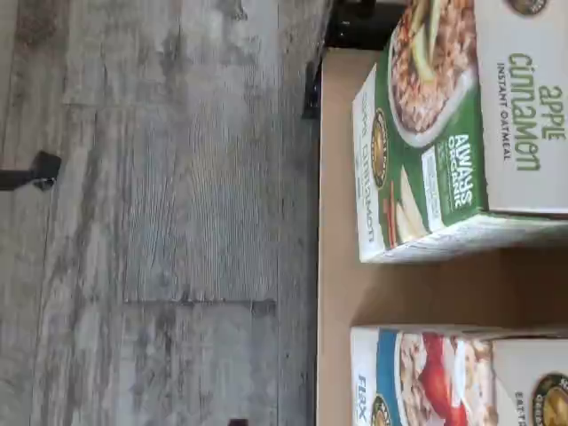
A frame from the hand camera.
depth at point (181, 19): 0.52m.
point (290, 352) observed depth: 0.46m.
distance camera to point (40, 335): 0.46m.
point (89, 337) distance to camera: 0.46m.
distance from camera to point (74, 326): 0.46m.
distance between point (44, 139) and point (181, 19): 0.17m.
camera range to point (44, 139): 0.48m.
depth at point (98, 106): 0.49m.
